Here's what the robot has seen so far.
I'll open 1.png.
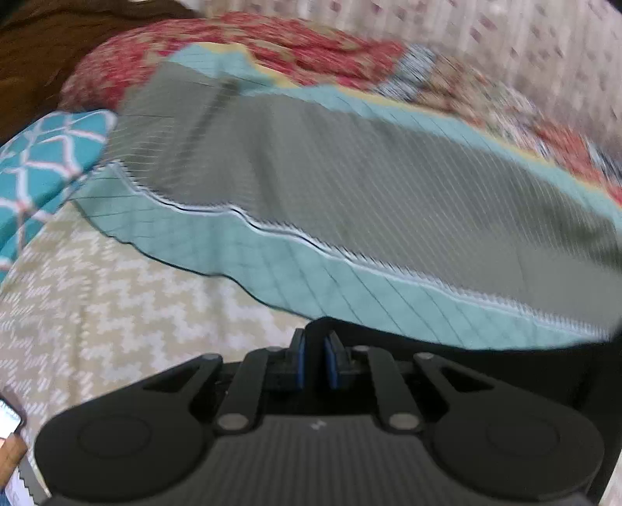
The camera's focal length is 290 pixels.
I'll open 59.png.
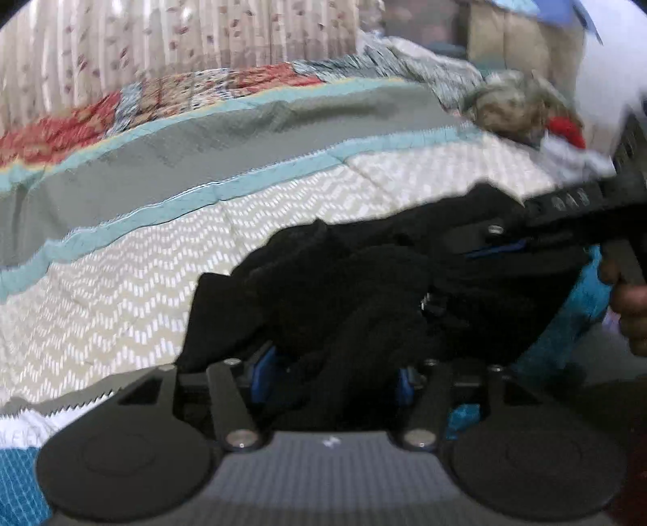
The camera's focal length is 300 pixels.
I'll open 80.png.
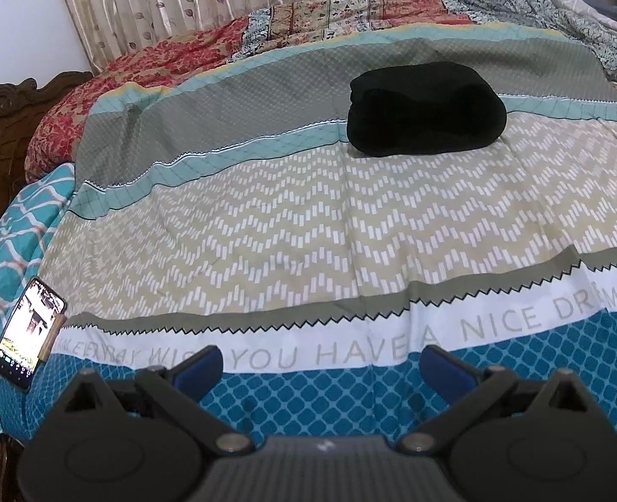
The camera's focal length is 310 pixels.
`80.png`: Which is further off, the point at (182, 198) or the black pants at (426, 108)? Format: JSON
{"value": "point at (182, 198)"}

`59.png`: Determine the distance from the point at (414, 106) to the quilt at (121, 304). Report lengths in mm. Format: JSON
{"value_mm": 833}

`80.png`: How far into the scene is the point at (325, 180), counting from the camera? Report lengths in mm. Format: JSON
{"value_mm": 367}

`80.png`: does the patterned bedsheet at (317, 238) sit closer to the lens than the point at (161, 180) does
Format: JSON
{"value": true}

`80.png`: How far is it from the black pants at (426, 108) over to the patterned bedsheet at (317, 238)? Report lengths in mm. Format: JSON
{"value_mm": 199}

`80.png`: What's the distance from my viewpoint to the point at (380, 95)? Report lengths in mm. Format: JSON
{"value_mm": 329}

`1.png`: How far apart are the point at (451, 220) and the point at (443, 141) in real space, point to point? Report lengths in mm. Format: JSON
{"value_mm": 128}

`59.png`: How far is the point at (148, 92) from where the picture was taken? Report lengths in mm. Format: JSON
{"value_mm": 737}

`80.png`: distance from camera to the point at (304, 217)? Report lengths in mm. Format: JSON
{"value_mm": 330}

